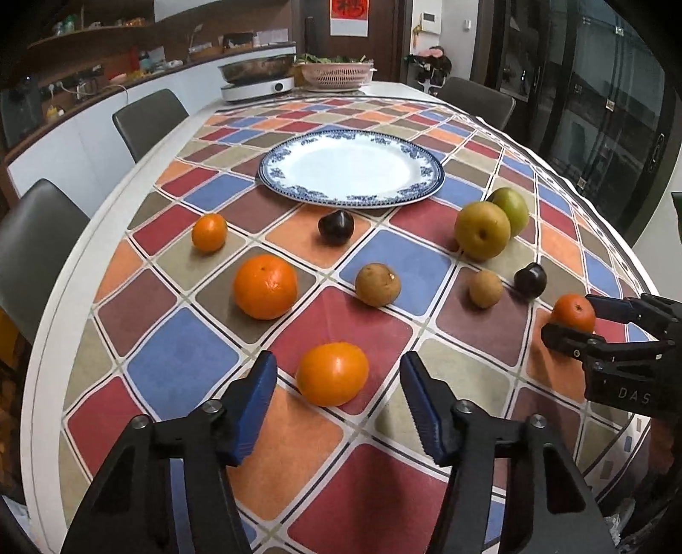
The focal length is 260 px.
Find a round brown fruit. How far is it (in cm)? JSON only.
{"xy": [377, 285], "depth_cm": 15.7}
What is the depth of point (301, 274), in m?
0.19
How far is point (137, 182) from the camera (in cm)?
31.7
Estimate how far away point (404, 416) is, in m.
0.13
